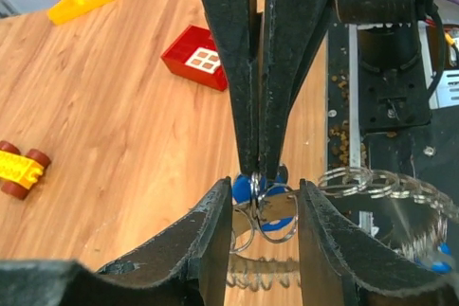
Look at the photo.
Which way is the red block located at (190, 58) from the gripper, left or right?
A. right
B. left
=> B
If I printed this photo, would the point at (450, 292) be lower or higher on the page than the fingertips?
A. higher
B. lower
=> B
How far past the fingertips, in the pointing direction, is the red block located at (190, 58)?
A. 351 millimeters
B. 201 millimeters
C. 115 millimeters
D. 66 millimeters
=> A
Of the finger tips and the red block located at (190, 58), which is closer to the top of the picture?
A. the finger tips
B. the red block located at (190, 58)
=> B
